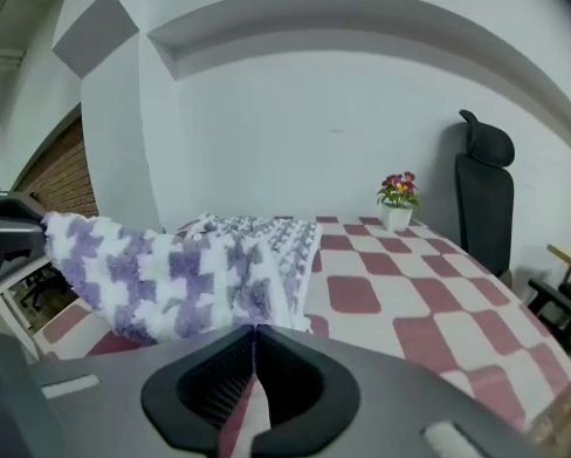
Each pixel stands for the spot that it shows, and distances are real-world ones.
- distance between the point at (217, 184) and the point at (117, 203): 16.5 inches
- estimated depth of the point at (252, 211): 26.2 inches
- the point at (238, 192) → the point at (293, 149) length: 10.0 inches
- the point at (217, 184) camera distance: 25.2 inches
